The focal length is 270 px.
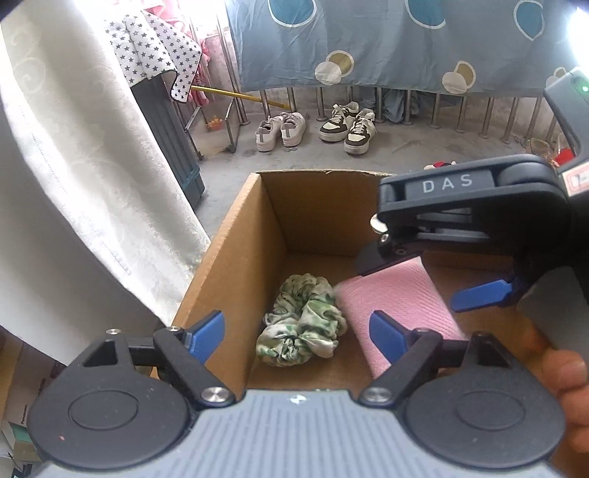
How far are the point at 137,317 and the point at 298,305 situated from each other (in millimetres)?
594

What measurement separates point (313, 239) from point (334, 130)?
95.9 cm

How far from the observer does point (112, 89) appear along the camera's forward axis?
14.50 inches

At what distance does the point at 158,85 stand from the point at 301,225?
2.364 feet

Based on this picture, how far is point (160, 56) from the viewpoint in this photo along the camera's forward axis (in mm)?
521

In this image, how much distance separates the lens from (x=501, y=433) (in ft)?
0.122

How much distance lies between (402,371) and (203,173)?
3.973ft

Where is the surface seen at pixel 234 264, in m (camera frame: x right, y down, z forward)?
(-0.050, 0.011, 0.211)

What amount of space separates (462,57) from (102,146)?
1.285 metres

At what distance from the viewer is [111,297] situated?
54.3 cm

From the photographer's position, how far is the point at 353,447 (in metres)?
0.043

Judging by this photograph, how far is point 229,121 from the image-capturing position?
1250mm

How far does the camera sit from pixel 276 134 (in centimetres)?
116.0

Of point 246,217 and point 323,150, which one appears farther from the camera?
point 323,150

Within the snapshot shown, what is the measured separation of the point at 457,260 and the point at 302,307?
0.165 metres

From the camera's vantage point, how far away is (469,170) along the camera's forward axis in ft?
0.305

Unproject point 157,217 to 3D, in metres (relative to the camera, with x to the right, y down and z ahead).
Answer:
(-0.333, -0.076, 0.586)

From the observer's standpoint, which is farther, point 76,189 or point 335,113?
point 335,113

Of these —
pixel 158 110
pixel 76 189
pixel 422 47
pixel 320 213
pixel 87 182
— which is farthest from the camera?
pixel 422 47

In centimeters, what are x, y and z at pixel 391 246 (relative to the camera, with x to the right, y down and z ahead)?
(4.8, -0.2, 13.8)

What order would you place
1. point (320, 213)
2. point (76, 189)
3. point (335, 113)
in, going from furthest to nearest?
point (335, 113) → point (76, 189) → point (320, 213)

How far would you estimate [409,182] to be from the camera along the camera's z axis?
107 mm

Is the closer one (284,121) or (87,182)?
(87,182)
